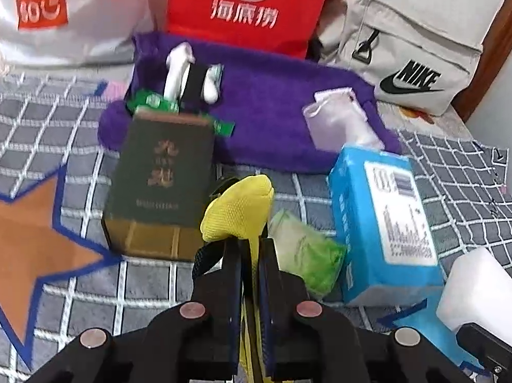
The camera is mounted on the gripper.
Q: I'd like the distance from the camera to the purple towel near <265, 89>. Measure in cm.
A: 45.6 cm
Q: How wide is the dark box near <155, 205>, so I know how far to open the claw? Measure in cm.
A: 7.5 cm
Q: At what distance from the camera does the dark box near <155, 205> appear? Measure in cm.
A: 22.1 cm
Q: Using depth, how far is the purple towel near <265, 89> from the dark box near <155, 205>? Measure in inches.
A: 11.4 in
